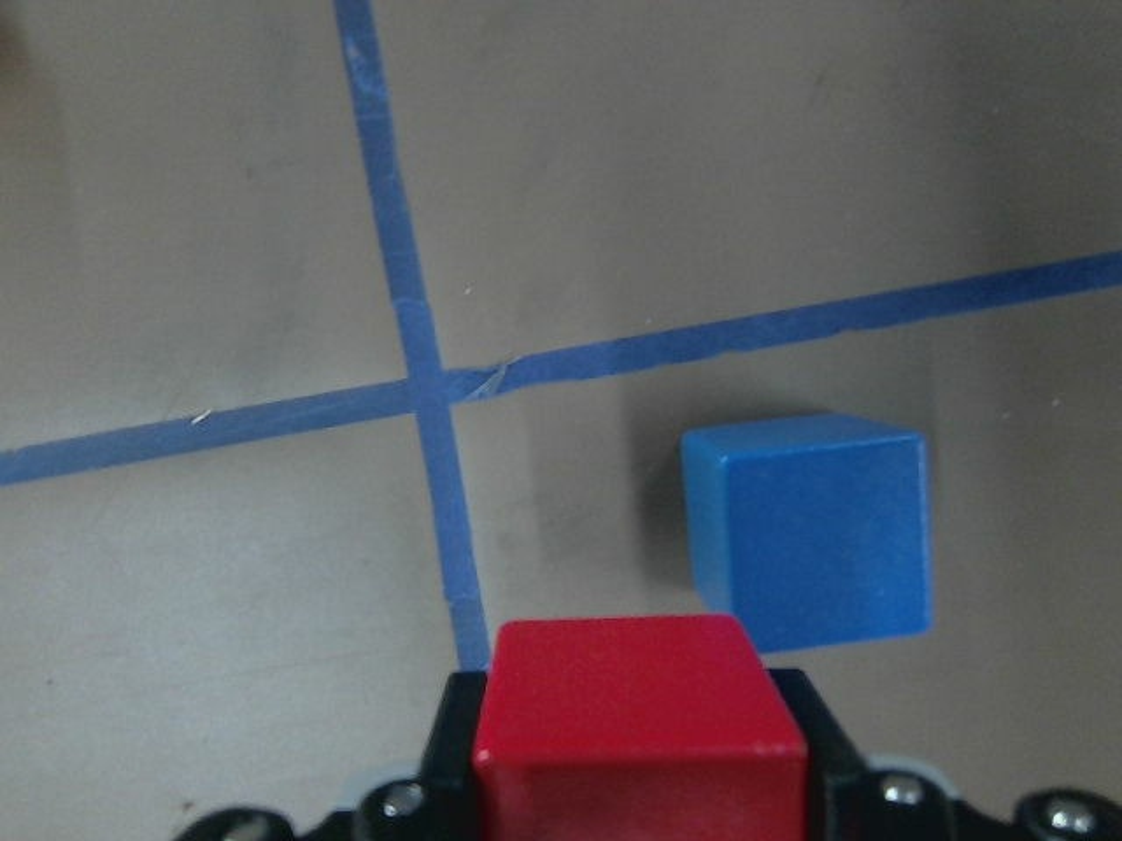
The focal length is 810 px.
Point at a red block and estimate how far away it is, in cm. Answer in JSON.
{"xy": [639, 708], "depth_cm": 12.7}
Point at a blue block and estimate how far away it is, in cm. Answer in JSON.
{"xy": [809, 526], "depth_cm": 19.2}
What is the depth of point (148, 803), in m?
0.24
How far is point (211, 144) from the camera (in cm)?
22.4
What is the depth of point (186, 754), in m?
0.24
